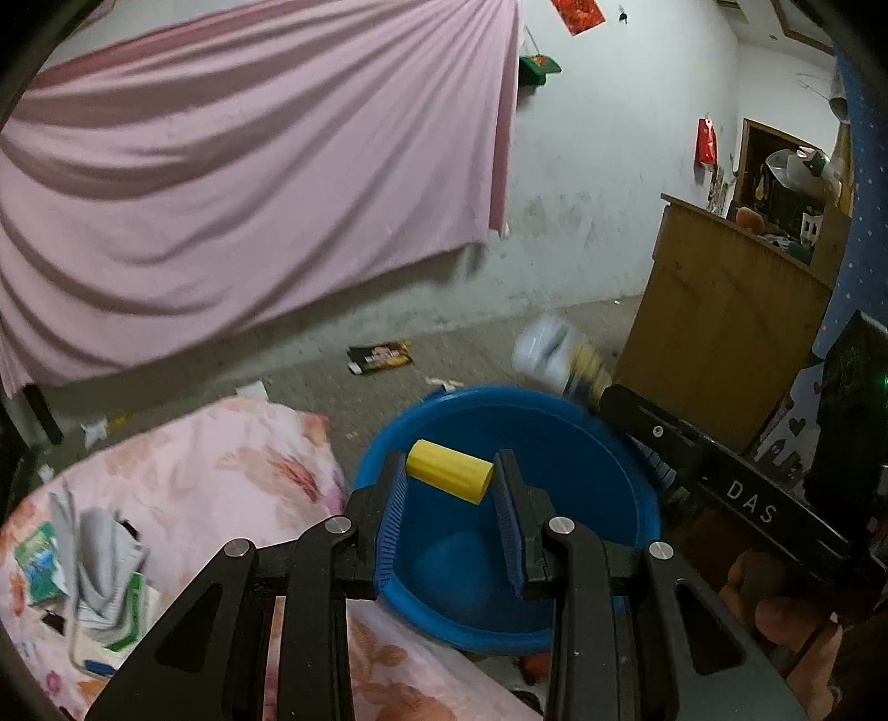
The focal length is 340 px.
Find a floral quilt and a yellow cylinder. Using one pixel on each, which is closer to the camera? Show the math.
Floral quilt: at (221, 472), depth ≈ 19.8 cm
Yellow cylinder: at (449, 471), depth ≈ 11.2 cm
Depths: 11.2 < 19.8
Closer to the camera: yellow cylinder
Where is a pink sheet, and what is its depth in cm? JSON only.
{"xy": [233, 183], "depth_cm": 64.8}
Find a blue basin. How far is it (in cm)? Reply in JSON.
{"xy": [583, 443], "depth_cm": 33.9}
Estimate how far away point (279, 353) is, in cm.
105.2
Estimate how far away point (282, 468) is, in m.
0.237
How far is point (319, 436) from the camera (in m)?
0.322
